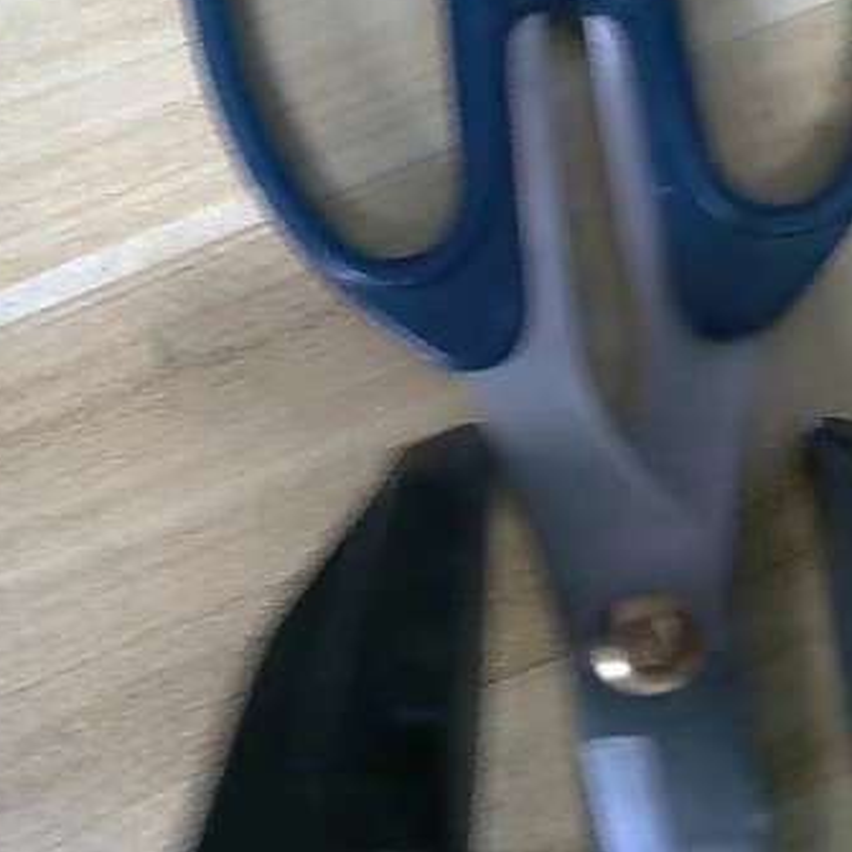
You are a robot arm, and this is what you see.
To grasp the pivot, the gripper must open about 1.1 cm.
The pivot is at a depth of 9.9 cm.
